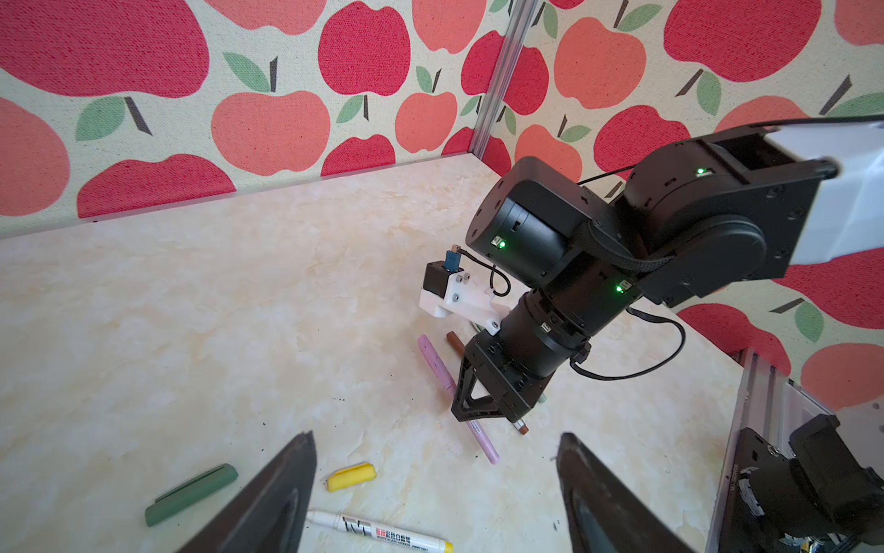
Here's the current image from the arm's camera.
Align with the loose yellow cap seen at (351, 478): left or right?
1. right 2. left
2

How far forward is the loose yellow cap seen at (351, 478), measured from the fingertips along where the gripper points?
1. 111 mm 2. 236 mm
1

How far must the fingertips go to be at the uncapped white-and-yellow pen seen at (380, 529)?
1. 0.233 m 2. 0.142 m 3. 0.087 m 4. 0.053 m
1

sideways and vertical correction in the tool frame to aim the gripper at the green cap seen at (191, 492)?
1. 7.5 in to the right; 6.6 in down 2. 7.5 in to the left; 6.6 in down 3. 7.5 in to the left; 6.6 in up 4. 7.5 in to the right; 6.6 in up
2

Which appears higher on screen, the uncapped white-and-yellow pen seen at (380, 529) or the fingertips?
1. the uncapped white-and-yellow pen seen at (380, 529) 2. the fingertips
2

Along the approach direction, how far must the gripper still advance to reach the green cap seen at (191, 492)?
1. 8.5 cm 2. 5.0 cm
1

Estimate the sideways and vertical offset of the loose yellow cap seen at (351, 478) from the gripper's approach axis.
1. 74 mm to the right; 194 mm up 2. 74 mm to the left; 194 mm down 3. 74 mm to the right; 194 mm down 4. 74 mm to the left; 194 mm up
2

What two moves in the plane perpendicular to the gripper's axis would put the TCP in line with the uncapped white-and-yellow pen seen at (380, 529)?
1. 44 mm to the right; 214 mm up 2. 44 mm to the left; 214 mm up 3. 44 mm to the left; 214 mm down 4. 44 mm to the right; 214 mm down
3

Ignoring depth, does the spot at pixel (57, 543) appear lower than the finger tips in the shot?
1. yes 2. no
1

